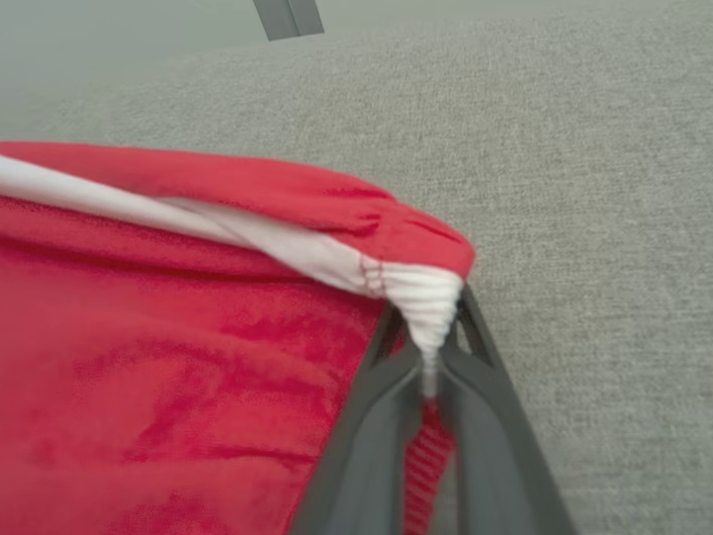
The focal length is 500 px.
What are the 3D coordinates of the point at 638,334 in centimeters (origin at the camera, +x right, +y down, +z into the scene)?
(6.3, 1.5, 10.6)

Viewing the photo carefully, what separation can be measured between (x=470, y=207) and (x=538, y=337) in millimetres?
48

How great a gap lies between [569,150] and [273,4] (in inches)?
20.78

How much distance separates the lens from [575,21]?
216 millimetres

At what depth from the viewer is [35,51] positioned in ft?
2.24

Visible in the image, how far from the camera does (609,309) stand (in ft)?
0.37

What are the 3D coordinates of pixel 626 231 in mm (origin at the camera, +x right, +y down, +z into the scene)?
(72, -10, 125)

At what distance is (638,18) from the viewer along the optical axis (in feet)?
0.67

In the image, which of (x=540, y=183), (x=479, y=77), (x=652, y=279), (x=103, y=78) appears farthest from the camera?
(x=103, y=78)

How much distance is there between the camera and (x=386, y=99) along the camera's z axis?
0.655ft

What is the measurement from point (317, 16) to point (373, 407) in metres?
0.59

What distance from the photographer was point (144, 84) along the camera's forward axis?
0.909 feet

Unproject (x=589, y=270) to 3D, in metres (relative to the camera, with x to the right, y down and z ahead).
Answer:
(0.058, 0.001, 0.120)

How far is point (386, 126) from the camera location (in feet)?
0.61

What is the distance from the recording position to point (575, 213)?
133mm

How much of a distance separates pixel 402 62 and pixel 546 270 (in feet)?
0.47

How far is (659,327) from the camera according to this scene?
10.6cm

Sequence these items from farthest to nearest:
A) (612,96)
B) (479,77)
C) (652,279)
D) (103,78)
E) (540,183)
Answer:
1. (103,78)
2. (479,77)
3. (612,96)
4. (540,183)
5. (652,279)

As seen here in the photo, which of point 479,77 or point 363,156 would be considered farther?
point 479,77

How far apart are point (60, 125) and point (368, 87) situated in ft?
0.53

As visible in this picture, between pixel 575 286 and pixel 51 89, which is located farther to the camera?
pixel 51 89

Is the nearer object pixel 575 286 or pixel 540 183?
pixel 575 286
